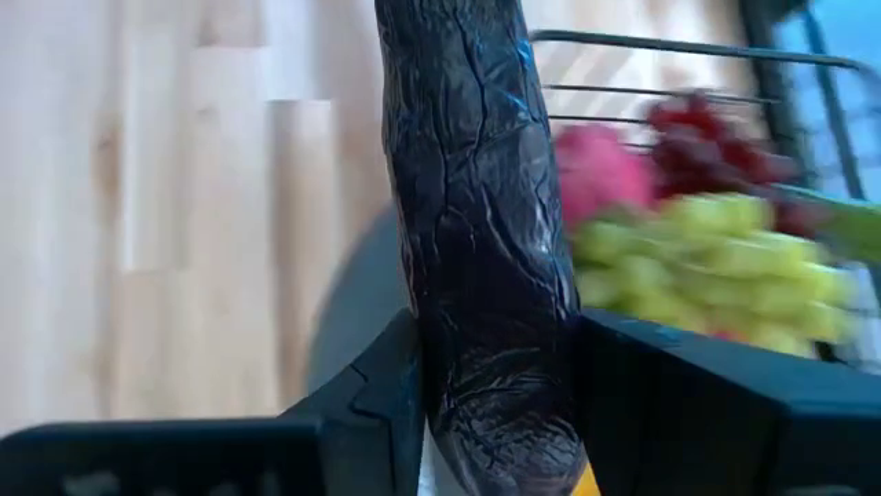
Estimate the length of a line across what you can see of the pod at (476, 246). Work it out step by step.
Actual span ≈ 2.8 cm
Endpoints: (402, 258), (561, 234)
Span in the image = √((561 − 402)² + (258 − 234)²) = 161 px
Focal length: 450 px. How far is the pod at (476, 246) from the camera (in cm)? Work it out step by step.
Distance from the camera = focal length × actual span ÷ span in the image = 450 × 2.8 ÷ 161 = 7.8 cm
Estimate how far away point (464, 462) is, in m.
0.081
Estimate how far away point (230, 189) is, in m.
0.288
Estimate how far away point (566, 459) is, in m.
0.081
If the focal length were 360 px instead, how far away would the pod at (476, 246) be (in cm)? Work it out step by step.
Distance from the camera = focal length × actual span ÷ span in the image = 360 × 2.8 ÷ 161 = 6.3 cm
